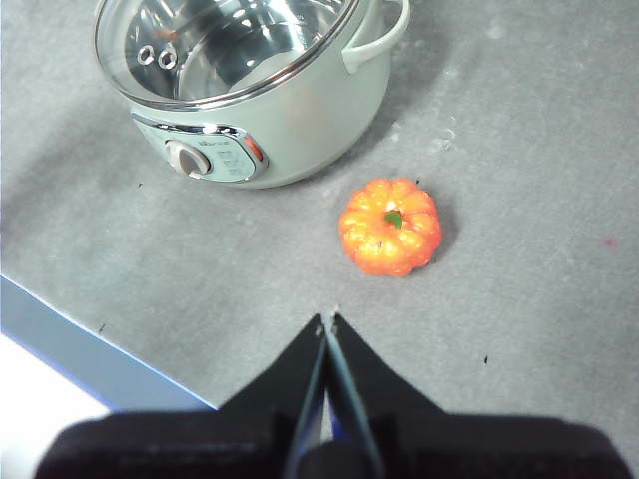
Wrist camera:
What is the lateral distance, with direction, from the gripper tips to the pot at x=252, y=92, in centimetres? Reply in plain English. The left/right gap between the gripper fingers and the pot at x=252, y=92 measures 5.3 centimetres to the left.
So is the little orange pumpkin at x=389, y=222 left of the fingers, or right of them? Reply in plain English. To reach the little orange pumpkin at x=389, y=222, the hand has to go right.
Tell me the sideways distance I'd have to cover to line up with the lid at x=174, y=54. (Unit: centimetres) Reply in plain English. The lateral shift required before the jaws line up with the lid at x=174, y=54 is 15.8 centimetres to the left.
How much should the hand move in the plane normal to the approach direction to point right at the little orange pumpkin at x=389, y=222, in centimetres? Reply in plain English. To line the gripper up with the little orange pumpkin at x=389, y=222 in its own frame, it should move 4.9 centimetres to the right and 4.2 centimetres down.
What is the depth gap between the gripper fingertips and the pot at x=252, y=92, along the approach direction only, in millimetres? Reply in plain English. Looking down the gripper's axis, the fingertips are behind the pot at x=252, y=92 by 224 millimetres.
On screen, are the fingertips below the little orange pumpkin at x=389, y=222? Yes.
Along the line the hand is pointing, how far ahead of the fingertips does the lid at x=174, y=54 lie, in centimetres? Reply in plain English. The fingertips would come level with the lid at x=174, y=54 after a forward move of 39.3 centimetres.
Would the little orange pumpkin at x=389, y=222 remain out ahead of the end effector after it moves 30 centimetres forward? no
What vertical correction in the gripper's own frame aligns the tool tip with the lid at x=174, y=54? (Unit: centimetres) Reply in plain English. The gripper's vertical error to the lid at x=174, y=54, expressed in its own frame, is 8.0 centimetres up.
